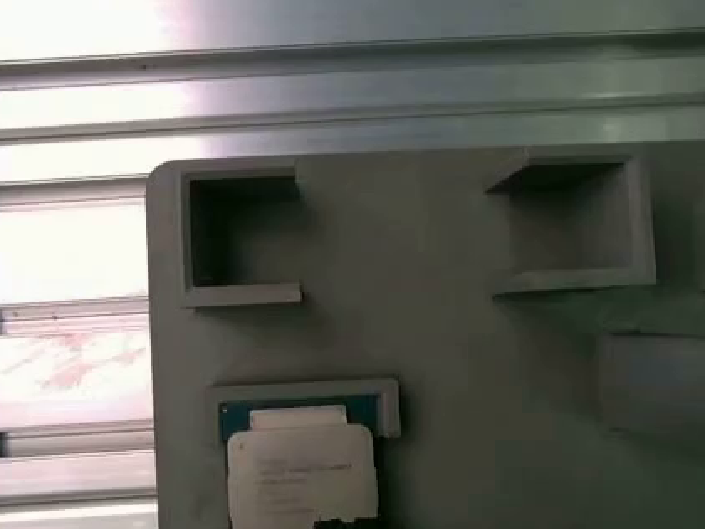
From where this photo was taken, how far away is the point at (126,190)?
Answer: 21.5 centimeters.
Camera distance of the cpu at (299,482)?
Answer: 19.1 centimeters.
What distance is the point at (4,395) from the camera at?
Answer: 20.6 centimeters.
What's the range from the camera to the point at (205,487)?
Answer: 20.3 centimeters.
